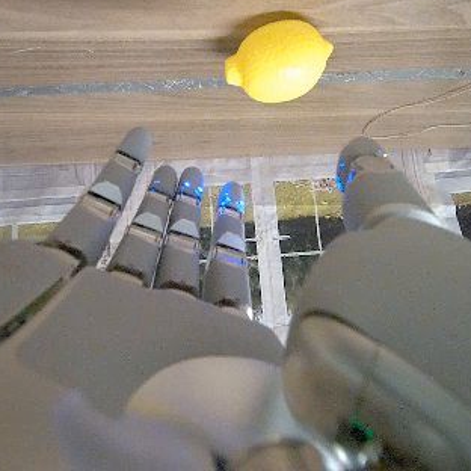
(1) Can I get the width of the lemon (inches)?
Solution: 2.6
